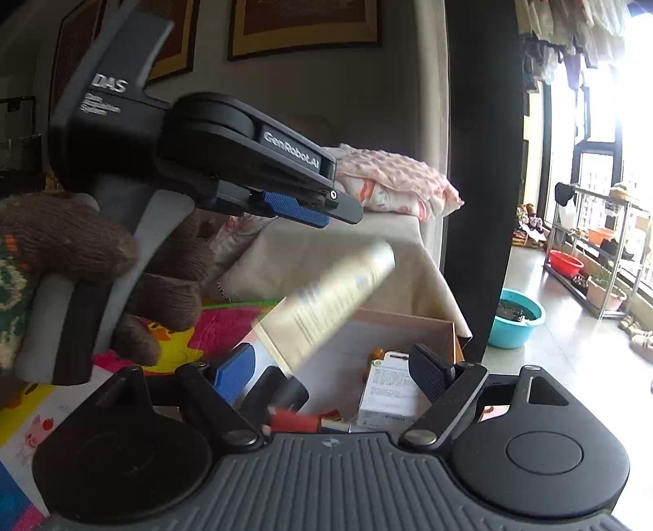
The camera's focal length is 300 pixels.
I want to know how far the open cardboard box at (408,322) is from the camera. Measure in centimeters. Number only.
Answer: 31.6
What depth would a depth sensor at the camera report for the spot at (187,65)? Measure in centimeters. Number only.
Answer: 112.8
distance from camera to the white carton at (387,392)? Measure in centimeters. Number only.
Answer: 24.3
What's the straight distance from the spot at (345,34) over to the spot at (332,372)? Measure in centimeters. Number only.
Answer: 128.2
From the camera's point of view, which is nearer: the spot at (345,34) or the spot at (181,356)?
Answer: spot at (181,356)
